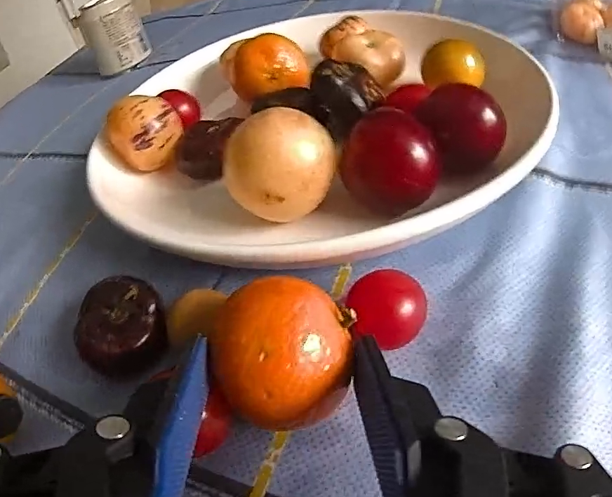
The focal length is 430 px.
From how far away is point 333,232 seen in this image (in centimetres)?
17.4

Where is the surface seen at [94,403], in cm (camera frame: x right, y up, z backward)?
(-8.3, -6.3, -14.9)

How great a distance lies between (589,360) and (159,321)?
157mm

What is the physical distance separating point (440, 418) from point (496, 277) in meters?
0.089

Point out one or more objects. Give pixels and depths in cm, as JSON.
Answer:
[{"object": "tangerine", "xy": [283, 352], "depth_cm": 10.8}]

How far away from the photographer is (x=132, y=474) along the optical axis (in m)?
0.068

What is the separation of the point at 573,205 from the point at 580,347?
76mm

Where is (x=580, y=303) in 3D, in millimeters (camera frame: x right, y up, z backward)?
(105, -21, -139)

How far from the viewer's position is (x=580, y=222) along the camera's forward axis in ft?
0.539

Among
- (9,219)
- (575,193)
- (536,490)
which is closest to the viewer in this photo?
(536,490)

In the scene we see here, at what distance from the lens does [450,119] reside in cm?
16.3

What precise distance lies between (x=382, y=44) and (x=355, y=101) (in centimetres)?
7.1

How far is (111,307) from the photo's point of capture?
0.153 m

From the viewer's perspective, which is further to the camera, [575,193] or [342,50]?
[342,50]

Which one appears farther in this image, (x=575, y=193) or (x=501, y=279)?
(x=575, y=193)

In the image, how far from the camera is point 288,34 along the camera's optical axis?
304 mm

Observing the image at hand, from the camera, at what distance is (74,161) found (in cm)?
29.3

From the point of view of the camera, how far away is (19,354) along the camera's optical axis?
0.173m
